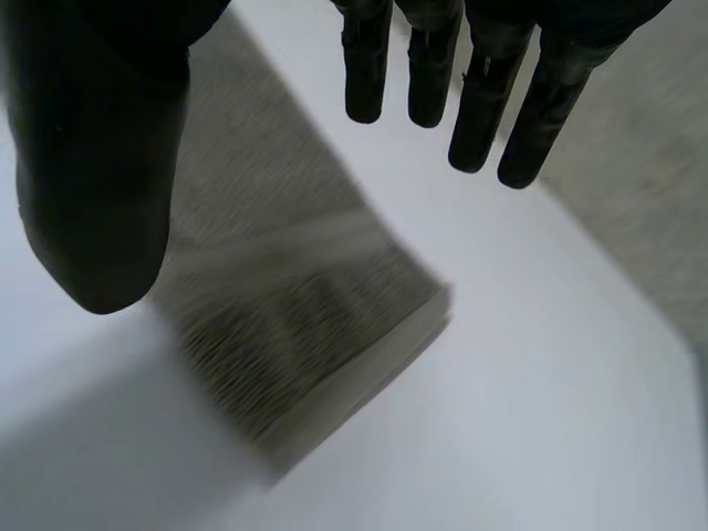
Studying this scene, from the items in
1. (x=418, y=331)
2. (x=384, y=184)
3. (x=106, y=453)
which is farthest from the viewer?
(x=384, y=184)

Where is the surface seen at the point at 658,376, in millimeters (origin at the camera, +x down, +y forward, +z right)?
(136, 510, 365)

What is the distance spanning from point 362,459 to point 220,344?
3.56 inches

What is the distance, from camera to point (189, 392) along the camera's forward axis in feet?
0.613

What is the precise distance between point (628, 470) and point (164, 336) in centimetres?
37.8

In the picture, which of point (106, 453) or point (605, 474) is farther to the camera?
point (605, 474)

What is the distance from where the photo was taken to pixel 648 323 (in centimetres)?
60.0

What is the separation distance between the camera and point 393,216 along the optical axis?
0.357 meters

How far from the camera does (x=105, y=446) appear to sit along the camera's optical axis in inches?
6.28

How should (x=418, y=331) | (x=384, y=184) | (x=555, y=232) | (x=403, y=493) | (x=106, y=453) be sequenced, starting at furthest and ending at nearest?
(x=555, y=232) → (x=384, y=184) → (x=418, y=331) → (x=403, y=493) → (x=106, y=453)

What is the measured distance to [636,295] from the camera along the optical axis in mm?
646

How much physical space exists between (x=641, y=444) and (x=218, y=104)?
0.456m

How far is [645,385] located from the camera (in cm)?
47.1

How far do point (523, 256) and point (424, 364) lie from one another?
0.250 metres

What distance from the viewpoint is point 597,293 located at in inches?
21.55

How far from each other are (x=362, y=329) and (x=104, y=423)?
0.139 metres

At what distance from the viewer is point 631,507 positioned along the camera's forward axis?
32.9 cm

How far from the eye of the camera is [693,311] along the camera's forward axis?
0.642 m

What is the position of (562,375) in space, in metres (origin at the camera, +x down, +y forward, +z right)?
(0.098, 0.373, 0.183)

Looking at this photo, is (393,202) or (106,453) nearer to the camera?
(106,453)

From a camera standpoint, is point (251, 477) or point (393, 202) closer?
point (251, 477)

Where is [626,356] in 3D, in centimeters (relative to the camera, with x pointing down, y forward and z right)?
(10.6, 48.3, 30.9)

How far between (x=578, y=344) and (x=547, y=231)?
0.635 feet
